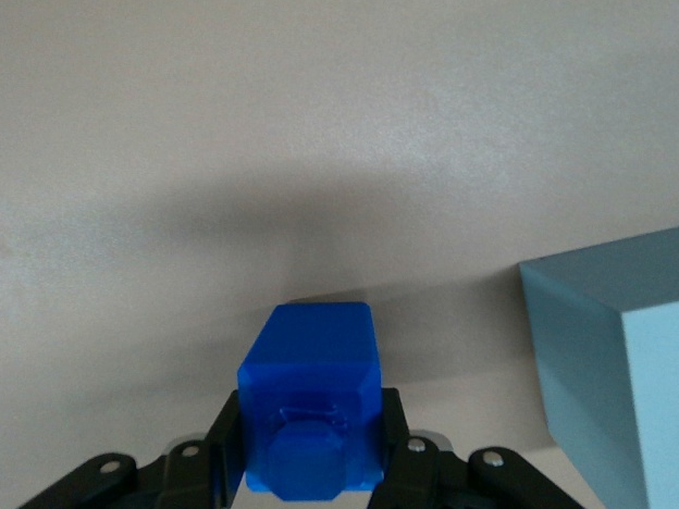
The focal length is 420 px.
From the lens, point column 374, row 179 is about nineteen centimetres away.
Seen from the camera, point column 580, row 295 lies at a depth of fourteen centimetres.
The distance between the lens and point column 508, row 431 is twenty-one centimetres.
The distance between the lens and point column 614, row 460 is fourteen centimetres.
The vector from point column 48, row 282 to point column 627, row 12 has a length of twenty-nine centimetres.
The estimated depth of point column 75, row 344 from the camera is twenty-one centimetres.
